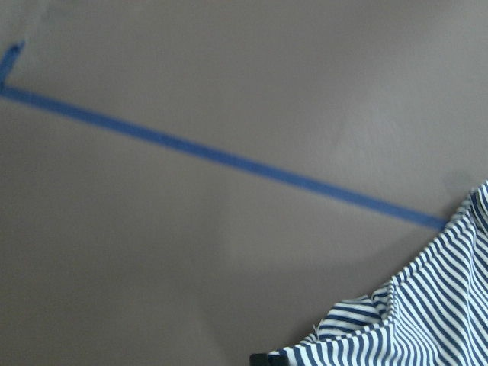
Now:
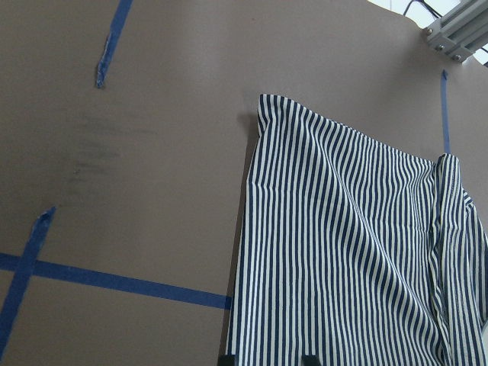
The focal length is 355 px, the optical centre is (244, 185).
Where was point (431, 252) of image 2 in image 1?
out of view
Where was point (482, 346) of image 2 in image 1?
out of view
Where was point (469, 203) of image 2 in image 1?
out of view
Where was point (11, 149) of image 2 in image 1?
out of view
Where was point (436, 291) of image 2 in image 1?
out of view
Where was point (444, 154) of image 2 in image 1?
out of view
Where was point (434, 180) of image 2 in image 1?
out of view
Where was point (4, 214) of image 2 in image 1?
out of view
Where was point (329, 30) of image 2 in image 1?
out of view
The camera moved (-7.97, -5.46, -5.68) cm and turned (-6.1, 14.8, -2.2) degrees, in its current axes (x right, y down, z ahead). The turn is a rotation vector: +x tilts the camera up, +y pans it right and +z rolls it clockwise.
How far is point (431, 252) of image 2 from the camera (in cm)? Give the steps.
Match in image 1: out of view, so can't triangulate
Depth by eye ≈ 37.6 cm
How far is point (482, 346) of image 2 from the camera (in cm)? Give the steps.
Match in image 1: out of view, so can't triangulate
Depth by eye ≈ 34.5 cm
